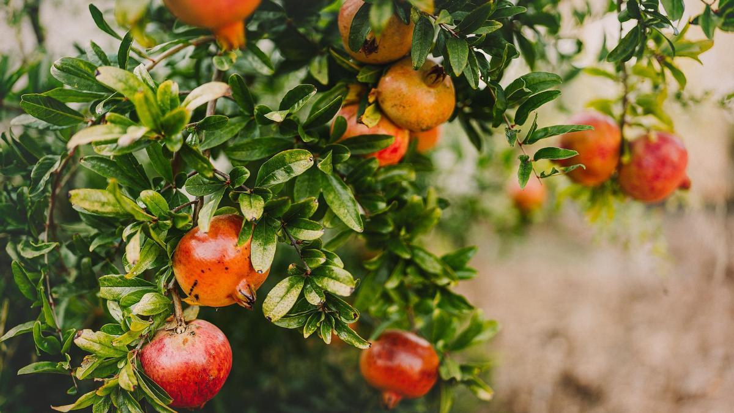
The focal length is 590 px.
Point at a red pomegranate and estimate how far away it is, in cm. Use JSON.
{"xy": [188, 363], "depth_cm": 48.9}
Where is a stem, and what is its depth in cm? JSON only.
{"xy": [177, 50], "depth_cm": 60.0}
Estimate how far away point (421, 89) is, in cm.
55.5
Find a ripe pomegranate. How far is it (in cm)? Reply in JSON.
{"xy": [216, 265], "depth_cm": 48.2}
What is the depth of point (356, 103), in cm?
61.0
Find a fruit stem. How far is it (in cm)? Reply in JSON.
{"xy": [177, 310], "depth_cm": 50.4}
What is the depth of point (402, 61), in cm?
57.2
